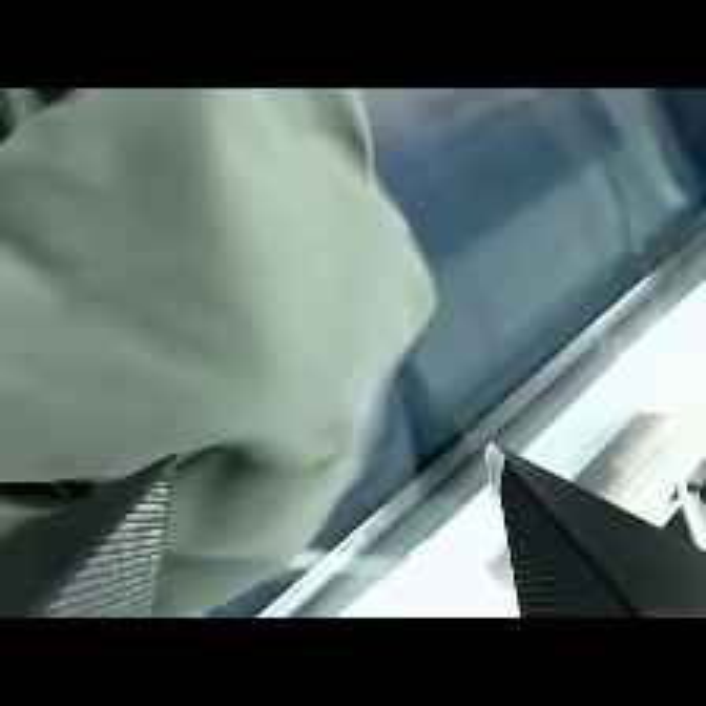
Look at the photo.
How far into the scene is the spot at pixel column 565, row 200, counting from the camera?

50.3 centimetres

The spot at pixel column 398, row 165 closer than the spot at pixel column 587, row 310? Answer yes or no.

yes

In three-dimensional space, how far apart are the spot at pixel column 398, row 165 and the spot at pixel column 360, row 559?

22.4 centimetres

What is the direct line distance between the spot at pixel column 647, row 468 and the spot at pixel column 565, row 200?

20.5 centimetres

